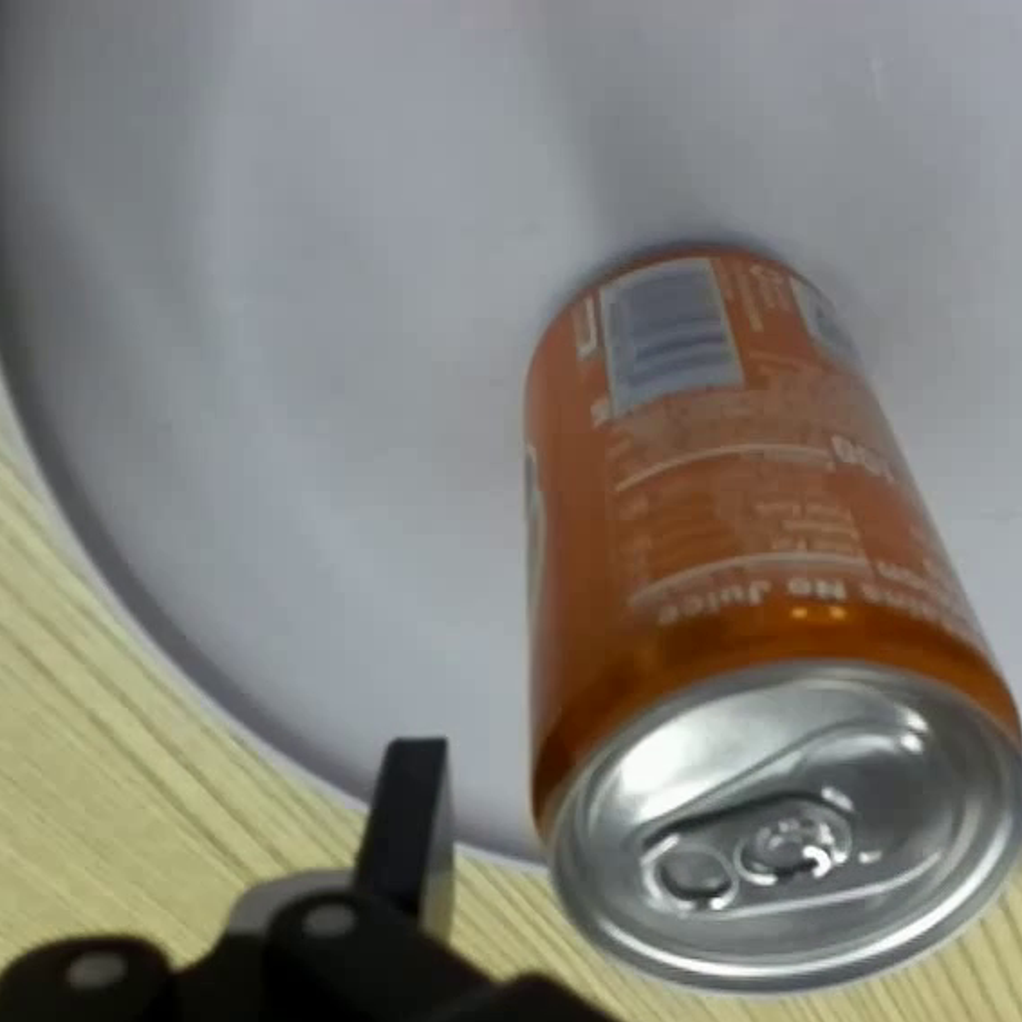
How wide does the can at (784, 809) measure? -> 0.050 m
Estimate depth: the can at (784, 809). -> 0.143 m
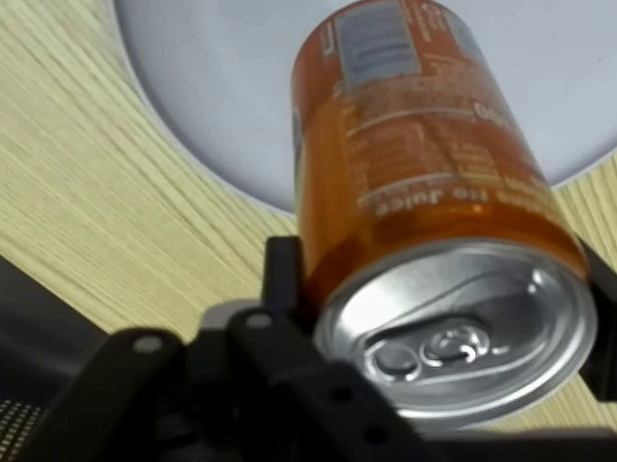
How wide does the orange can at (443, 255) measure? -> 0.050 m
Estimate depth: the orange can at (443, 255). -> 0.118 m
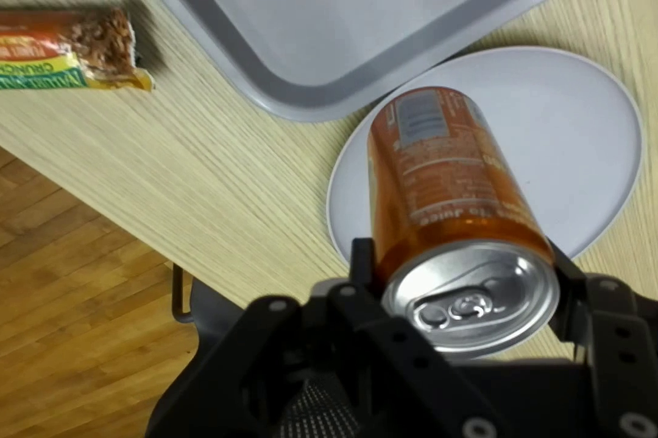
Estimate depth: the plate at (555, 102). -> 0.335 m
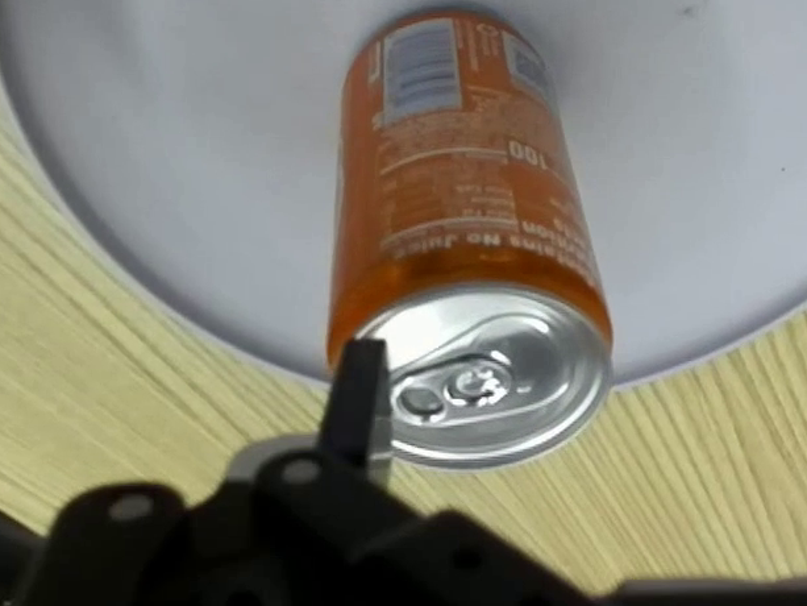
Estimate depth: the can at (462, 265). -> 0.171 m
